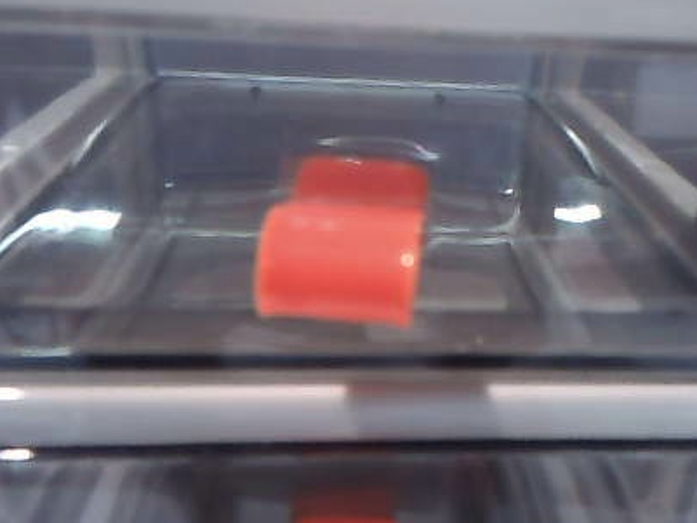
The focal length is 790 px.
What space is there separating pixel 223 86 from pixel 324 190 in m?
0.015

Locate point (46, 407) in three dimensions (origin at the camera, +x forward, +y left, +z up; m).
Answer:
(0.098, 0.036, -0.017)

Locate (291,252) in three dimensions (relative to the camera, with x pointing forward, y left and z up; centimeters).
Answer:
(7.6, 0.5, 0.1)

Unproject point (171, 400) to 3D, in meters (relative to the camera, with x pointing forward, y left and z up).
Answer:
(0.097, 0.021, -0.017)

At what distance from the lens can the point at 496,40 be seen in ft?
0.260

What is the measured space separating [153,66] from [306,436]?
4.7 cm

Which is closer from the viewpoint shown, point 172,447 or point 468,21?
point 468,21

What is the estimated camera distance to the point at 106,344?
0.322 feet

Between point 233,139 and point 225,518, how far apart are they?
52mm

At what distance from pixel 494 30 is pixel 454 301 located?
0.032 m

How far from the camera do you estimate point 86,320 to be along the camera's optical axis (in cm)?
9.6

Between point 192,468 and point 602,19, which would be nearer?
point 602,19

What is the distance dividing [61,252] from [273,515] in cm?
4.4

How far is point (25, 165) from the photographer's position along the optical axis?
8.7 centimetres

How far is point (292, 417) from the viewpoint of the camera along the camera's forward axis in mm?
98

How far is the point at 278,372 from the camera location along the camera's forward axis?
9.8 centimetres

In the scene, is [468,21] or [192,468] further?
[192,468]

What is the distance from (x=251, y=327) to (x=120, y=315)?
0.015 metres

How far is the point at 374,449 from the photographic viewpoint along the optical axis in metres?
0.101

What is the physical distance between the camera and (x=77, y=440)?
0.100 meters

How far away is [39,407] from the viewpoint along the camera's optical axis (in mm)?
98
